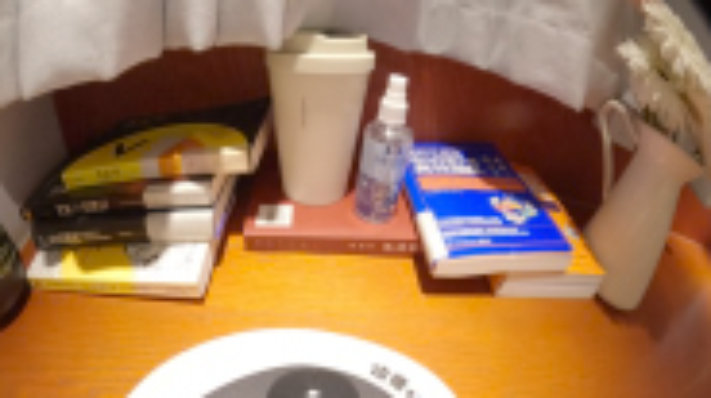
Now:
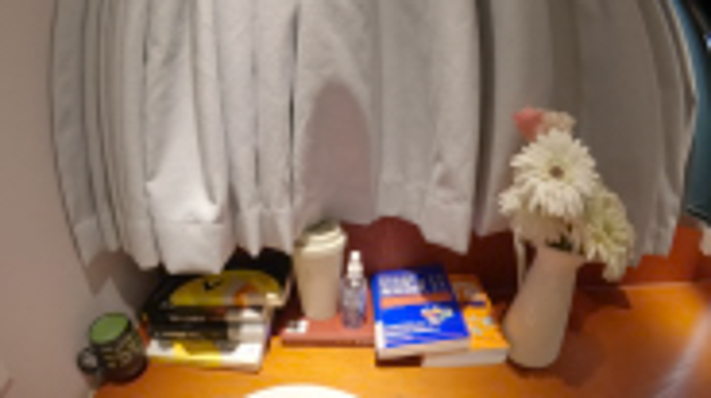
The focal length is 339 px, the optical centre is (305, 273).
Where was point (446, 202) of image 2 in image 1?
[554, 26]
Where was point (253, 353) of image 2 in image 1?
[191, 264]
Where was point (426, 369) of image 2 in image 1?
[503, 299]
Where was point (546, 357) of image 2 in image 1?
[637, 296]
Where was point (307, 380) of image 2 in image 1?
[298, 318]
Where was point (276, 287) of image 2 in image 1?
[239, 141]
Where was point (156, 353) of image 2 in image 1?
[39, 274]
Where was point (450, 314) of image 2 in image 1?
[533, 212]
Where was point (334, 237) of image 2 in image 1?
[357, 46]
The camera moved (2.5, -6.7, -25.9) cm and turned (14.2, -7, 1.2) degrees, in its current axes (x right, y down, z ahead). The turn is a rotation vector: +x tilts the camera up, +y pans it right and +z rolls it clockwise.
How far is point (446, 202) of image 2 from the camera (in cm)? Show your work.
In image 1: (554, 26)
Lens distortion: too large to triangulate
Estimated depth ≈ 42.6 cm
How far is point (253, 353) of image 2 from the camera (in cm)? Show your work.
In image 1: (191, 264)
Lens distortion: small
With the camera's turn undone = (191, 264) rotated by (-14.2, 7, -1.2) degrees = (234, 350)
Parallax in x = 234 - 253 = -19 px
Pixels from centre = 234 - 305 = -71 px
Depth = (focal length × move right - pixels from centre × move ahead) / parallax = (339 × 2.5 - (-71) × (-25.9)) / (-19) = (847.5 - 1838.9) / (-19) = -991.4 / (-19) = 52.2 cm
